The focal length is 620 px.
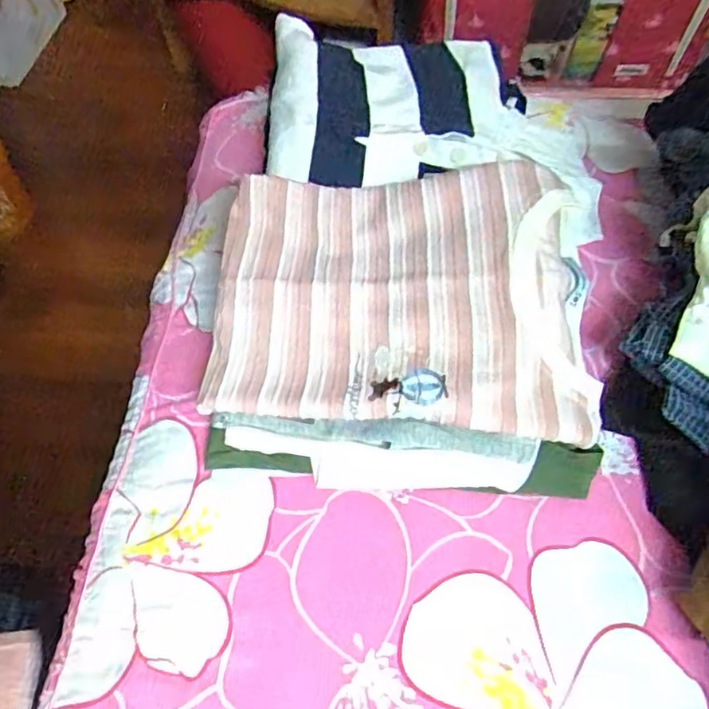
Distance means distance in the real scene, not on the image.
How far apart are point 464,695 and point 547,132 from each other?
617mm

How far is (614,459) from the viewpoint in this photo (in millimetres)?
558

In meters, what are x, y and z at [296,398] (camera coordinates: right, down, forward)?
(-0.047, 0.036, 0.500)

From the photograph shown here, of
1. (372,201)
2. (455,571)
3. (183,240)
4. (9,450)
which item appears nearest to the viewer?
(455,571)

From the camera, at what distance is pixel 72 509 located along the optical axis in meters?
1.10

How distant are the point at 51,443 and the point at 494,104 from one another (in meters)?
0.94

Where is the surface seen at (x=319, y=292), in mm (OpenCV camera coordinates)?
(-31, -54, 542)

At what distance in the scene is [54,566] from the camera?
42.09 inches

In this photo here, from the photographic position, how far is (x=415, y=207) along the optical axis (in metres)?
0.56

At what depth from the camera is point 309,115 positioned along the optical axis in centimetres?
62.8

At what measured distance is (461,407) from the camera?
0.49 metres

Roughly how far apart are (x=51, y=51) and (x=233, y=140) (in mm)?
1382

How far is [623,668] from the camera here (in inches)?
18.21

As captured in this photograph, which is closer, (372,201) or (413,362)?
(413,362)

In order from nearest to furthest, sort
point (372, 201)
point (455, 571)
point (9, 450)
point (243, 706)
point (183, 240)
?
point (243, 706), point (455, 571), point (372, 201), point (183, 240), point (9, 450)

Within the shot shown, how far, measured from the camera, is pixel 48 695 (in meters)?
0.47

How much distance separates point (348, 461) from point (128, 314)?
3.208ft

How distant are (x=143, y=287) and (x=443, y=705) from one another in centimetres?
114.7

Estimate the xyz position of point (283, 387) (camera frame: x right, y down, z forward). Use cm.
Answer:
(-5.8, 2.7, 50.4)

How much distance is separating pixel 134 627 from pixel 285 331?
260mm

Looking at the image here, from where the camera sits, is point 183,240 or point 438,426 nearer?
point 438,426

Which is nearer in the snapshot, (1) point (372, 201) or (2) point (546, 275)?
(2) point (546, 275)

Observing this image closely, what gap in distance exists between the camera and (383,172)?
0.65 m
